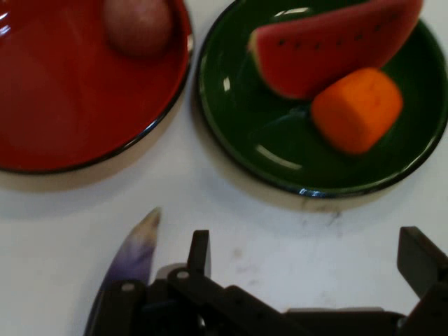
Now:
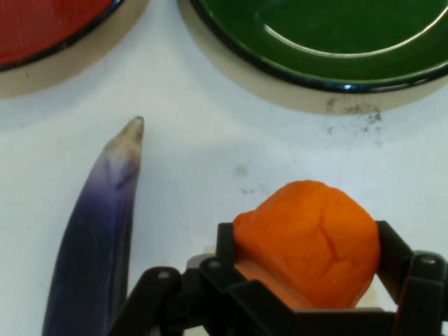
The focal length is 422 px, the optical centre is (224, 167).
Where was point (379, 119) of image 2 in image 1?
[340, 216]
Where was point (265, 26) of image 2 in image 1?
[257, 144]
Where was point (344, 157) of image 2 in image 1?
[316, 245]
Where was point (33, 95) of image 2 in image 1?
[75, 187]
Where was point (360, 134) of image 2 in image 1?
[326, 226]
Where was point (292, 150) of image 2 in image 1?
[276, 238]
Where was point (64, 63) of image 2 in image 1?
[102, 164]
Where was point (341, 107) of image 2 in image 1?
[312, 206]
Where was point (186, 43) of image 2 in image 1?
[197, 153]
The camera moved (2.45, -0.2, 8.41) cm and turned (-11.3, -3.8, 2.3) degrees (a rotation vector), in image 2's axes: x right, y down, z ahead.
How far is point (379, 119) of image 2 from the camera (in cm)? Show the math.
Same point in image 1: (340, 216)
Lens distortion: small
Without the rotation = (340, 216) rotated by (11.3, 3.8, -2.3) degrees = (371, 127)
Disparity in x = 371 - 379 = -8 px, too small to triangulate
Depth by eye: about 27.2 cm
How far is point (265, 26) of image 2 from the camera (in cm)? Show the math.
Same point in image 1: (257, 144)
Lens distortion: small
Without the rotation = (257, 144) rotated by (11.3, 3.8, -2.3) degrees = (284, 56)
Disparity in y = 56 - 26 = 30 px
Pixels from centre = 56 - 167 = -111 px
Depth = (focal length * move down - pixels from centre * move ahead) / disparity = (422 * (-0.2) - (-111) * 8.41) / 30 = (-84.4 - (-933.51)) / 30 = 849.11 / 30 = 28.3 cm
